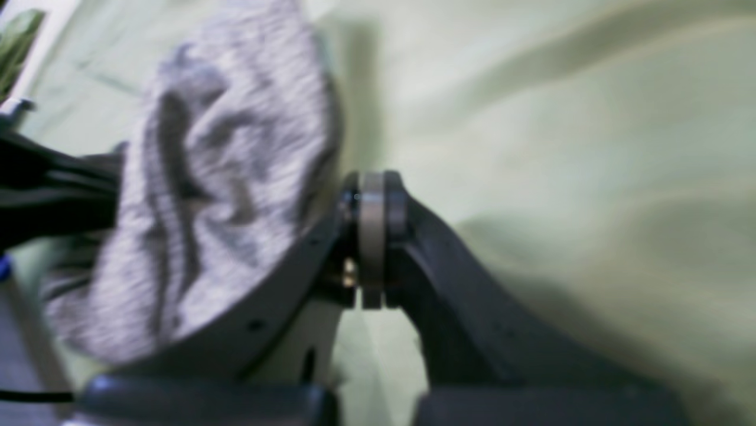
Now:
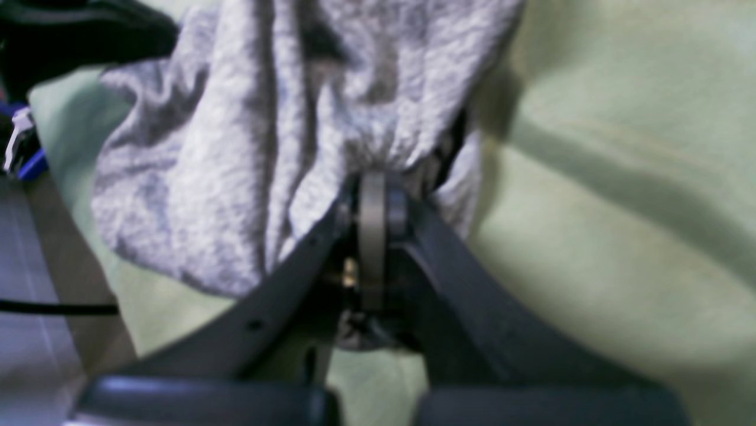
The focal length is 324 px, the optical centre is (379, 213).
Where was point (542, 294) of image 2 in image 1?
[362, 343]
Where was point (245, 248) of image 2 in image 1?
[151, 339]
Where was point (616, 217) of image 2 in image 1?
hidden
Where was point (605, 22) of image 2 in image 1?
[393, 142]
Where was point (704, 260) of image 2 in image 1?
hidden
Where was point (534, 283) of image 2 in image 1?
[357, 335]
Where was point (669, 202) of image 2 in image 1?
hidden
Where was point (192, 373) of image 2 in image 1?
on the gripper
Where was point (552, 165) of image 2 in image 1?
hidden
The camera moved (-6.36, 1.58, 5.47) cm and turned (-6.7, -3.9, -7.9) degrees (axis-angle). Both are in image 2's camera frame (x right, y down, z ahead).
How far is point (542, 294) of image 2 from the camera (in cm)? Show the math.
In image 1: (362, 343)
Lens distortion: small
Corrected for the turn = (362, 343) rotated by (6.7, 3.9, 7.9) degrees = (370, 299)
Disparity in x = 370 - 542 = -172 px
Pixels from centre = 370 - 379 = -9 px
Depth = (focal length · move right - pixels from centre · move ahead) / disparity = (324 · (-6.36) - (-9) · 5.47) / (-172) = (-2060.64 - (-49.23)) / (-172) = -2011.41 / (-172) = 11.7 cm
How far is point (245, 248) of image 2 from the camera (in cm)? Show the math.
In image 1: (151, 339)
Lens distortion: small
Corrected for the turn = (151, 339) rotated by (6.7, 3.9, 7.9) degrees = (178, 265)
Disparity in x = 178 - 245 = -67 px
Pixels from centre = 178 - 379 = -201 px
Depth = (focal length · move right - pixels from centre · move ahead) / disparity = (324 · (-6.36) - (-201) · 5.47) / (-67) = (-2060.64 - (-1099.47)) / (-67) = -961.17 / (-67) = 14.3 cm
